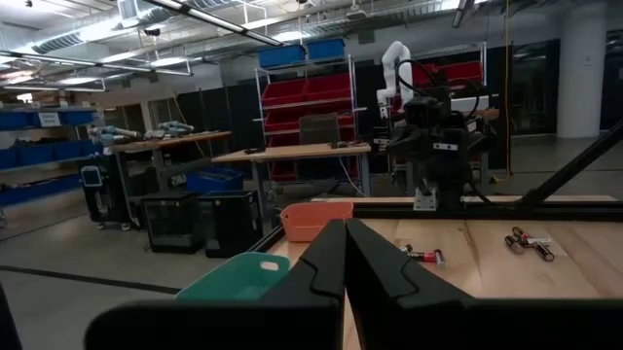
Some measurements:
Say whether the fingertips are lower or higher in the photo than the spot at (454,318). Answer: Higher.
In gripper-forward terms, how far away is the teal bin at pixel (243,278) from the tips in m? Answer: 0.314m.
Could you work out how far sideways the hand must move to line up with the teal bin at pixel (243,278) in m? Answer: Left: 0.121m.
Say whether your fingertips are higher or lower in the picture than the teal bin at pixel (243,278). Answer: Higher.
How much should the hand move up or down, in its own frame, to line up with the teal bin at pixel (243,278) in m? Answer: Down: 0.262m.
